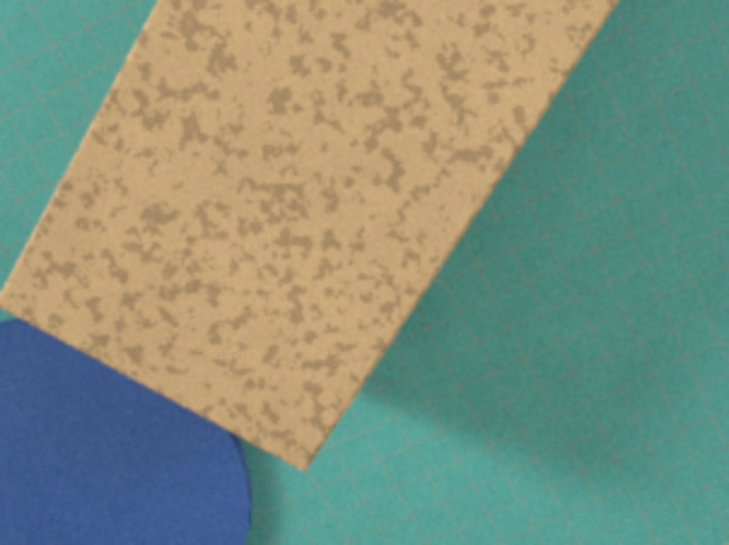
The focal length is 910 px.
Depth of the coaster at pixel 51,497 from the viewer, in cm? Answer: 22.0 centimeters.
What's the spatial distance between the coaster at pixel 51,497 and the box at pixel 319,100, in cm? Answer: 12.4 centimeters.
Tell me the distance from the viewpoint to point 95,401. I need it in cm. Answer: 21.2 centimeters.
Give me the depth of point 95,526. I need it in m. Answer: 0.222 meters.
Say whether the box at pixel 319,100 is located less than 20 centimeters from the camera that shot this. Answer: Yes.
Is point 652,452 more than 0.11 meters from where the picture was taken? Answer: Yes.
